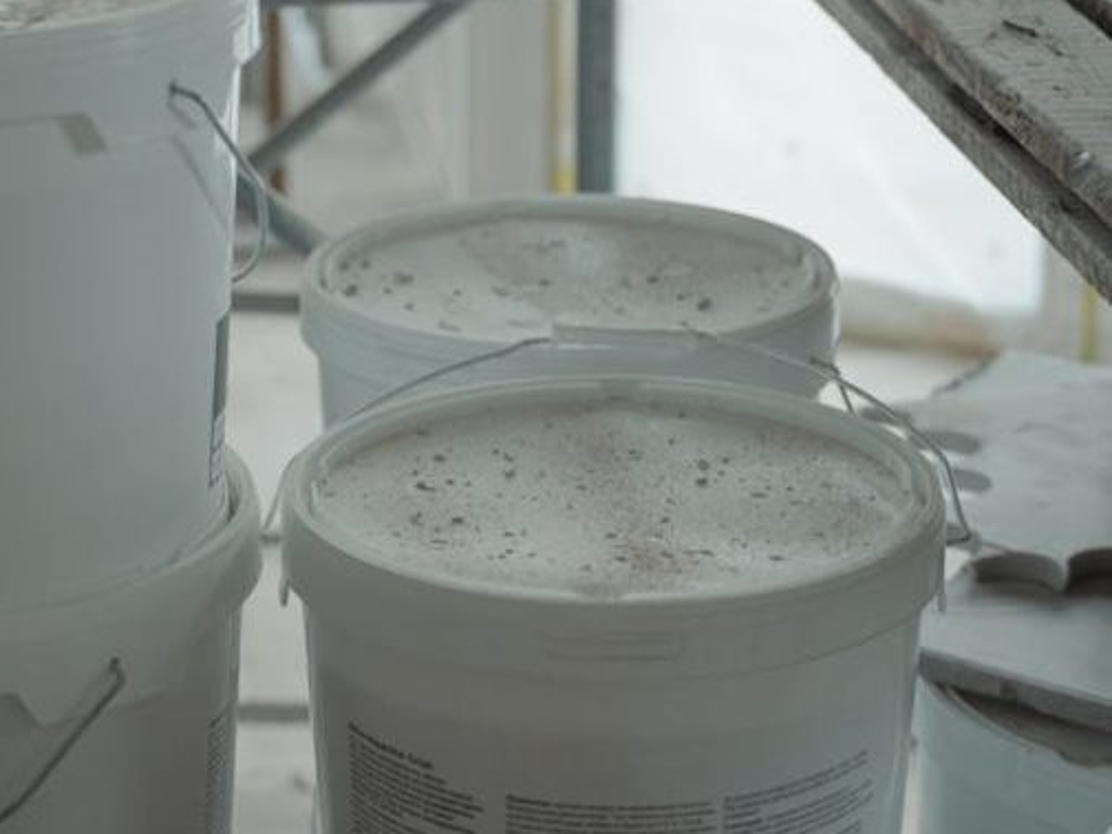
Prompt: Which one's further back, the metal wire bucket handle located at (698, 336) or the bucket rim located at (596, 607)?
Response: metal wire bucket handle

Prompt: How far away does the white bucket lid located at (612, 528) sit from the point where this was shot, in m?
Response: 1.714

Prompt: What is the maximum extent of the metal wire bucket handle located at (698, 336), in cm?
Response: 35.3

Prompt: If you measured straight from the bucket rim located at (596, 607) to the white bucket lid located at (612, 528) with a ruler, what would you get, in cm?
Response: 13.7

